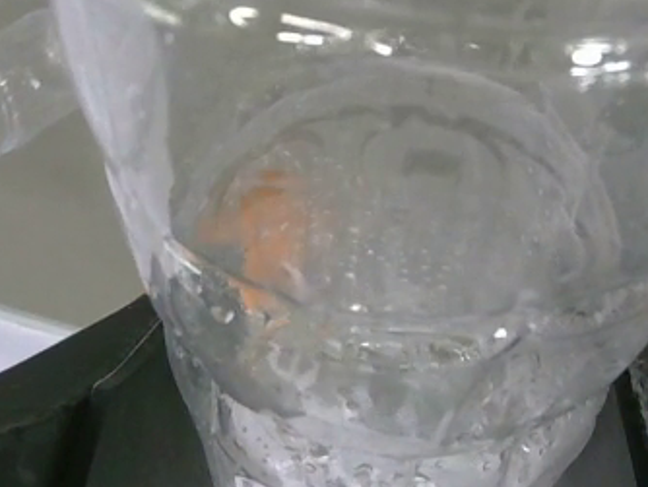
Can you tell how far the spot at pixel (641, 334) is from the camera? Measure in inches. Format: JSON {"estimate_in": 3.8}
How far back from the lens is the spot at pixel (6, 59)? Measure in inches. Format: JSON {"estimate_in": 16.2}
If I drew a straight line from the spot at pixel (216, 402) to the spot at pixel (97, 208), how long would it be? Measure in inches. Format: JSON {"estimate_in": 19.0}
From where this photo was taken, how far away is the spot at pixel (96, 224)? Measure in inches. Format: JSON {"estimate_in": 22.4}
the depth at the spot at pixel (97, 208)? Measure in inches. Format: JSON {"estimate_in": 22.0}
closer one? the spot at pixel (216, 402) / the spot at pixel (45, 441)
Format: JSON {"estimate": "spot at pixel (45, 441)"}
